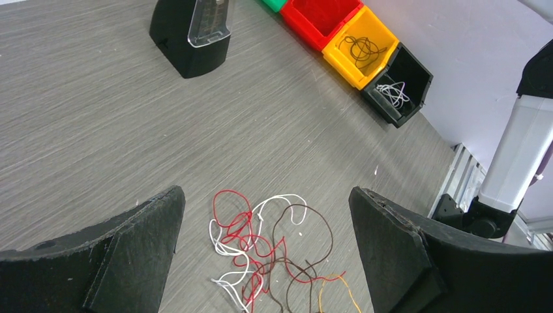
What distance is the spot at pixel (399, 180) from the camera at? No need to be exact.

0.60 m

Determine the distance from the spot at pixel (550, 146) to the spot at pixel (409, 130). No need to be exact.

0.29 m

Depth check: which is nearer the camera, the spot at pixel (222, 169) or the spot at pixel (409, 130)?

the spot at pixel (222, 169)

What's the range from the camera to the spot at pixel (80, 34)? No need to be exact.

0.41 m

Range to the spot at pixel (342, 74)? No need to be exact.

0.63 m

